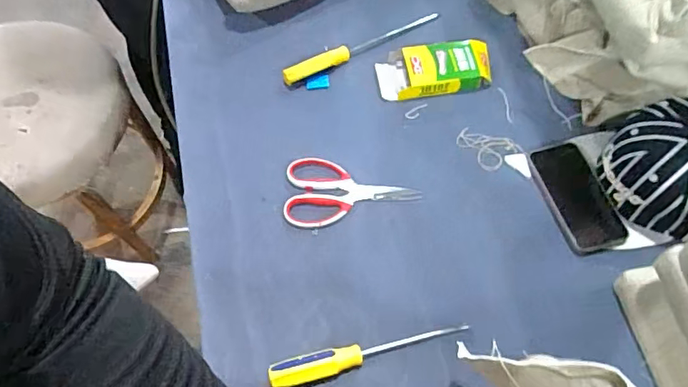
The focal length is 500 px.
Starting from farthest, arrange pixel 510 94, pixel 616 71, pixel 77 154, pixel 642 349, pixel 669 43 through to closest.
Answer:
1. pixel 77 154
2. pixel 510 94
3. pixel 616 71
4. pixel 642 349
5. pixel 669 43

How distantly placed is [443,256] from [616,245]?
0.225 meters

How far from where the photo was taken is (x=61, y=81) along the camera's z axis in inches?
41.77

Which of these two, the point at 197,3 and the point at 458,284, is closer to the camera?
the point at 458,284

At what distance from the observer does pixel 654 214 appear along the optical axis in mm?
648

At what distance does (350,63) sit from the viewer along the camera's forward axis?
0.813 meters

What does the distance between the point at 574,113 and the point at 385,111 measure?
28.2 centimetres

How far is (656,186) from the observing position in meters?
0.622

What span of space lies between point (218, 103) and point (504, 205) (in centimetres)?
49.5

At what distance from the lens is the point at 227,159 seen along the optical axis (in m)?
0.785

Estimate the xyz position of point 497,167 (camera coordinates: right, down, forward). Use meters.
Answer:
(0.223, -0.038, 0.727)

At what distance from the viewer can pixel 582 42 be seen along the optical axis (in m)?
0.675

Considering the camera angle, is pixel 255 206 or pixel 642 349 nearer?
pixel 642 349

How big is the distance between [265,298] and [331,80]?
0.364 metres

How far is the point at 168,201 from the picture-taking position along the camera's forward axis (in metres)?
1.556

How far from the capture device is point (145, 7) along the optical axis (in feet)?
3.095

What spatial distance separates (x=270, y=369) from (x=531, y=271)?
1.171 feet

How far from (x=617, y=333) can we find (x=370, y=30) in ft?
1.891

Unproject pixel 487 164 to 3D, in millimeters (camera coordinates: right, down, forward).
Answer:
(209, -42, 730)

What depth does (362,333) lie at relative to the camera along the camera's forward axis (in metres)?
0.627

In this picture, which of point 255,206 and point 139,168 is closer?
point 255,206

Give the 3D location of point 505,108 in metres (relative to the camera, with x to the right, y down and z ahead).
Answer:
(0.250, -0.131, 0.773)

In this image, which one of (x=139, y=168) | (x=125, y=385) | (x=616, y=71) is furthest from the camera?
(x=139, y=168)
